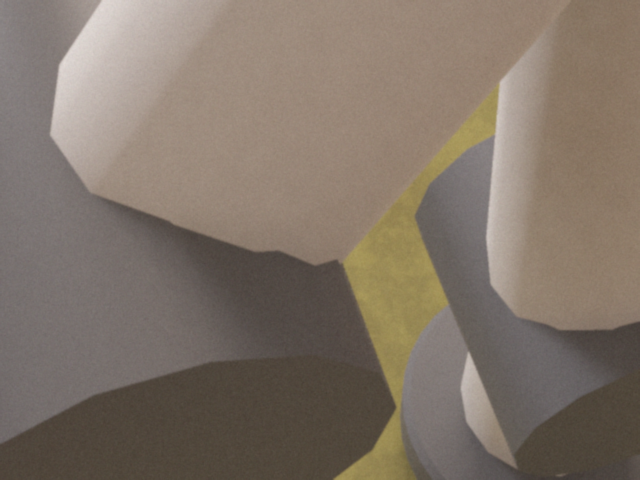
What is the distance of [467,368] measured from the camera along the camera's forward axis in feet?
1.961

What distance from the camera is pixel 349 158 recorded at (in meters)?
0.261

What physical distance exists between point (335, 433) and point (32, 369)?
82 mm

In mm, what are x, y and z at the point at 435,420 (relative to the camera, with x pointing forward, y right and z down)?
(617, 58, 90)

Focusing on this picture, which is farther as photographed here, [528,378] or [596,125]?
[528,378]

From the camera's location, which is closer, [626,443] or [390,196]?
[390,196]

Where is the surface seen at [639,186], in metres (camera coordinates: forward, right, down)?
(0.377, 0.097, -0.016)

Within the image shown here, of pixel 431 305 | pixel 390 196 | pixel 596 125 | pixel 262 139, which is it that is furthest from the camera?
pixel 431 305

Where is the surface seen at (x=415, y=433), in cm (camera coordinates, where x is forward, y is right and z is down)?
(61.5, 4.7, 9.6)

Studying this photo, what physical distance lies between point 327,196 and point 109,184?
0.047 meters

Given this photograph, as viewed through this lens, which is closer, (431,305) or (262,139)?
(262,139)

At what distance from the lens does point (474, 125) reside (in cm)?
75.2

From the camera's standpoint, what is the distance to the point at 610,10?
1.032ft

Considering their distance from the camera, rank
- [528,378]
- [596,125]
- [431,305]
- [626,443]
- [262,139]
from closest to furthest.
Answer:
1. [262,139]
2. [596,125]
3. [528,378]
4. [626,443]
5. [431,305]

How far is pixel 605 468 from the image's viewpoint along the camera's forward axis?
60.4 cm

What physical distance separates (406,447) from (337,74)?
414mm

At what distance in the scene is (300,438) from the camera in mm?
298

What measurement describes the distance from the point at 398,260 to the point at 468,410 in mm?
125

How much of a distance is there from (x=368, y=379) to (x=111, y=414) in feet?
0.197

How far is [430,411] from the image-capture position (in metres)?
0.620

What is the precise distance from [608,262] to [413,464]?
240mm

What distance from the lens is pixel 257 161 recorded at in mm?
258

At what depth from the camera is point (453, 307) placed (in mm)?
525
